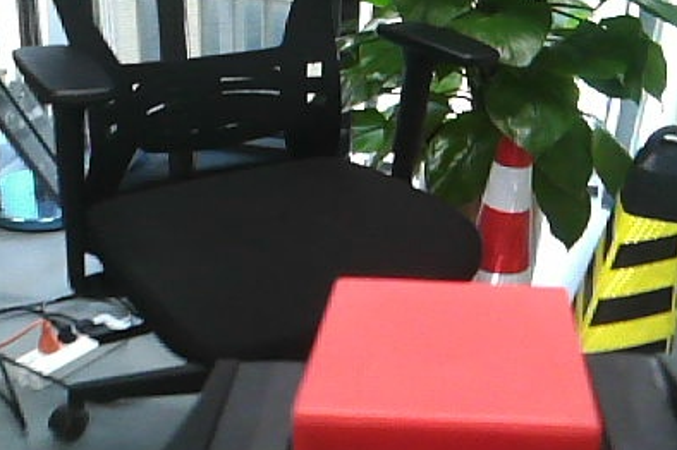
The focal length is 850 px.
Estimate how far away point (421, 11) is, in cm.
152.8
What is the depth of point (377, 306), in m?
0.10
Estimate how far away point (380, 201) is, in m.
1.41
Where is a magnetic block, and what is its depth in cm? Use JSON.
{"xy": [447, 435], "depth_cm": 8.1}
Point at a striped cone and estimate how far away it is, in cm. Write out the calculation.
Location: (509, 193)
Edges: (482, 210), (530, 213)
Size in the image = √((530 - 482)² + (213 - 210)²) = 48 px
Physical size ≈ 9.6 cm
Depth = focal length · physical size / size in the image = 850 · 9.6 / 48 = 170.0 cm
